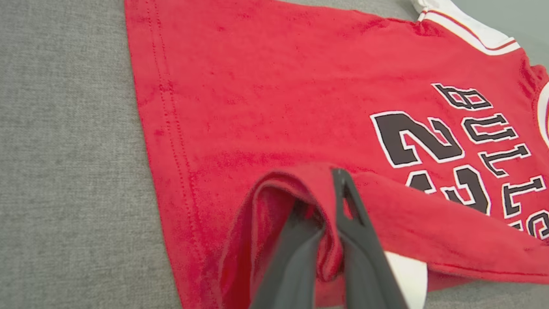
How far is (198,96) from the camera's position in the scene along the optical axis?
19.1cm

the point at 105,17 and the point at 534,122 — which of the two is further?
the point at 534,122

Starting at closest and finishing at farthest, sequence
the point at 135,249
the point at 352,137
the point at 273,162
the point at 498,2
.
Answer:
1. the point at 135,249
2. the point at 273,162
3. the point at 352,137
4. the point at 498,2

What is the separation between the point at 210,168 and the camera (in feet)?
0.557

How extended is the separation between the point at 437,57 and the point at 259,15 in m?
0.177

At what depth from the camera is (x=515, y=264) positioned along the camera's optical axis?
17.0cm

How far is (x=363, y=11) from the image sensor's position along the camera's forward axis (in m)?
0.308

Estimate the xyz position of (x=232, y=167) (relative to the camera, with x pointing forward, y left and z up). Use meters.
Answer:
(0.173, 0.022, -0.007)

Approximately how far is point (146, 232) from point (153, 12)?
0.460 ft

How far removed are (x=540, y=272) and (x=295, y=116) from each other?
18.9 cm

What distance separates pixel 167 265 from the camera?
0.481 ft

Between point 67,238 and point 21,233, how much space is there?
1.6cm

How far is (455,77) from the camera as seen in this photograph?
28.8 centimetres

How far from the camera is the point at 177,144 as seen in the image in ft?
0.565

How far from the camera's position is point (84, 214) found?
0.481ft

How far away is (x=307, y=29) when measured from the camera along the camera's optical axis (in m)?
0.251

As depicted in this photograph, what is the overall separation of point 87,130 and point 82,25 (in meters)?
0.071

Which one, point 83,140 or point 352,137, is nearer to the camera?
point 83,140

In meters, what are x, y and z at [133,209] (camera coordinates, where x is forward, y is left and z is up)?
(0.153, 0.064, -0.025)

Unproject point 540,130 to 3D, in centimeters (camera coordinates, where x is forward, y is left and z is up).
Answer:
(29.5, -27.5, 2.5)

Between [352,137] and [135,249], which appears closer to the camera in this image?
[135,249]

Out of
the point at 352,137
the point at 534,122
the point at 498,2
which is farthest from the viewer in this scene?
the point at 498,2

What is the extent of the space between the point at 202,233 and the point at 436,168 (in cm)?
16.6
